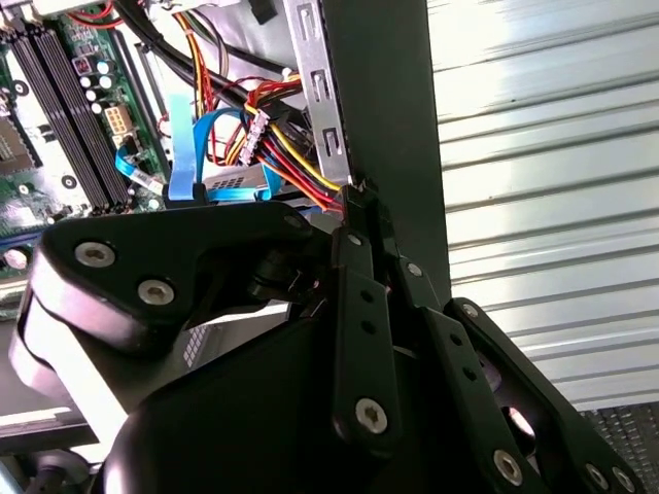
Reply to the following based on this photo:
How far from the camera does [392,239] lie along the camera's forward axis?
0.14m

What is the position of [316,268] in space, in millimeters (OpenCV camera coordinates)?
(-3, 7, 119)

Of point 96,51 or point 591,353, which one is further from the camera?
point 591,353

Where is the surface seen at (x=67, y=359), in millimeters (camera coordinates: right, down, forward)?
(-47, 21, 73)

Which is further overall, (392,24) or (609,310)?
(609,310)

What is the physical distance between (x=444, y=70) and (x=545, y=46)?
0.07m

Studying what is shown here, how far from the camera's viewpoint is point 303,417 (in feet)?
0.22

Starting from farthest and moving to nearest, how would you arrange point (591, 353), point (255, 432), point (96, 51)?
point (591, 353) → point (96, 51) → point (255, 432)

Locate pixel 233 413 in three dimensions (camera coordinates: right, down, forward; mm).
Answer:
(-15, 26, 63)

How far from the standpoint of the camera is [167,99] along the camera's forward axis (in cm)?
31.6

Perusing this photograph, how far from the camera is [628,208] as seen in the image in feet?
1.20

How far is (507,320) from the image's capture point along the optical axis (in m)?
0.43

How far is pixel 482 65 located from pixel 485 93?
2.1 centimetres

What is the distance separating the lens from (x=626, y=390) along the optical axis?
1.540 ft

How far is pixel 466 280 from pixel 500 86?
18.2 cm

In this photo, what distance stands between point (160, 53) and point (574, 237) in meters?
0.38

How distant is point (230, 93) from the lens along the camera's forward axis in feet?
0.85

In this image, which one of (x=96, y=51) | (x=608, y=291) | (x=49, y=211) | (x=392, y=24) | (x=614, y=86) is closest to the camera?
(x=392, y=24)

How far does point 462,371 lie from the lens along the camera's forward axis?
3.35 inches

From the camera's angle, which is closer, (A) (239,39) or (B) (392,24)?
(B) (392,24)

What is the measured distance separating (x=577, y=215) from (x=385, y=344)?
1.192 feet

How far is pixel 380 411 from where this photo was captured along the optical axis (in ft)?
0.22

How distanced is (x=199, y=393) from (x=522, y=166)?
354 mm
